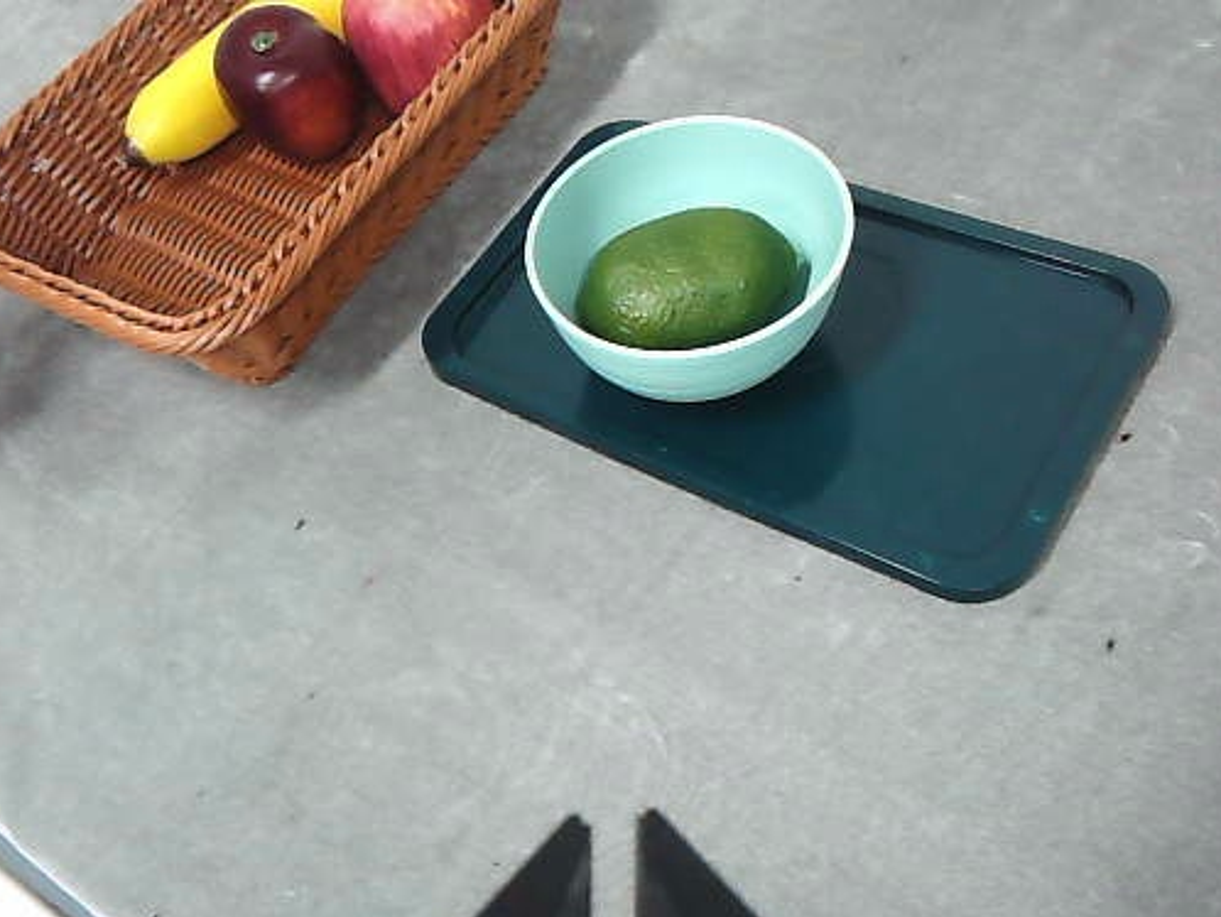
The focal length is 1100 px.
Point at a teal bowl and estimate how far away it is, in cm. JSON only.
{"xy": [807, 214], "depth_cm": 41.5}
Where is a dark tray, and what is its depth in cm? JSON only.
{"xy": [981, 369], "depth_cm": 42.1}
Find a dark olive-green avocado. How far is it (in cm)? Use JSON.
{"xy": [687, 275], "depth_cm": 39.9}
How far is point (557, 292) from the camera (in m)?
0.415
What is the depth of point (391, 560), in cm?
42.4
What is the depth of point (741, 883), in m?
0.344
